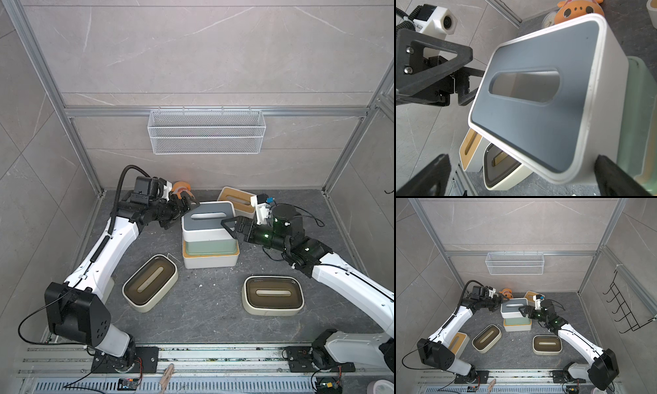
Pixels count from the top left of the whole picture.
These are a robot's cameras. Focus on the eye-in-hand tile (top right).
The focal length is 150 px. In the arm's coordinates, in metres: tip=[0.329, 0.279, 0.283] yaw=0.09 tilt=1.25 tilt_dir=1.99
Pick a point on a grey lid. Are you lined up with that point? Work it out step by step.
Grey lid: at (538, 115)
Going straight down, the gripper lands at: (537, 164)
Gap right in the picture ≈ 0.002 m
Gap up in the picture ≈ 0.032 m
Picture right, in the arm's axes = (cos(yaw), sin(yaw)) = (cos(0.09), sin(0.09)) = (0.996, 0.090)
Picture up, in the arm's axes = (-sin(yaw), cos(yaw)) = (-0.090, 0.996)
Move = gap right × picture right + gap up × picture up = 0.002 × (0.996, 0.090) + 0.032 × (-0.090, 0.996) = (-0.001, 0.032) m
Goal = tip + move = (0.329, 0.279) + (-0.001, 0.032) = (0.328, 0.311) m
Distance to move = √((-0.001)² + 0.032²) = 0.032 m
Lined up (within 0.02 m)? 0.032 ≥ 0.02, so no
